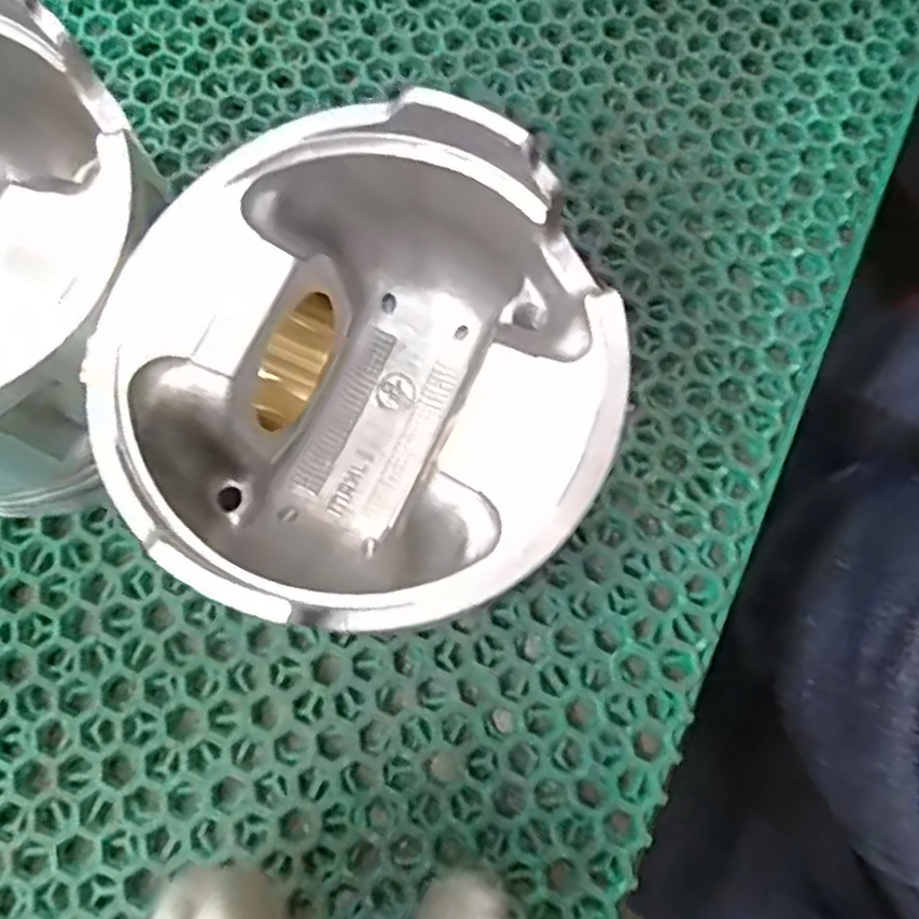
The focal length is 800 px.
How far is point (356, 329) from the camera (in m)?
0.154
